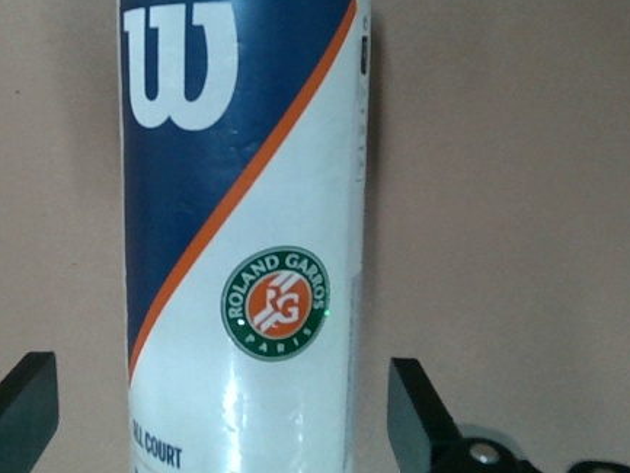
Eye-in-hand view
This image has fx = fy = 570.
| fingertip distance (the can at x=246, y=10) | 106 millimeters |
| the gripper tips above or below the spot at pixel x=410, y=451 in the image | above |
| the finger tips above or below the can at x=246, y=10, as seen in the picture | below |
